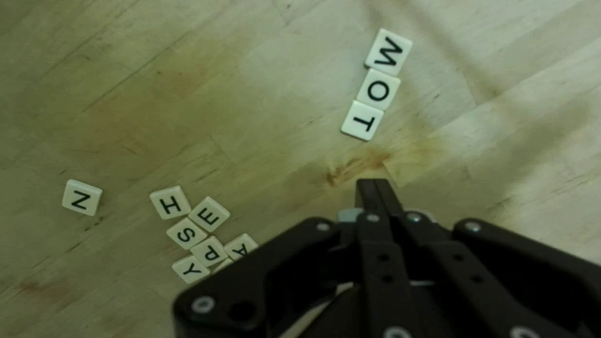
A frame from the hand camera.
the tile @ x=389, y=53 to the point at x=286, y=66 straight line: 5.3cm
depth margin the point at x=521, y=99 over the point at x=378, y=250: 9.7cm
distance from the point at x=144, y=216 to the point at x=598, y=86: 27.5cm
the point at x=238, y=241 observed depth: 23.2cm
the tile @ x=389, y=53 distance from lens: 18.2cm
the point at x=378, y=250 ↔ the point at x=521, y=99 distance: 15.4cm
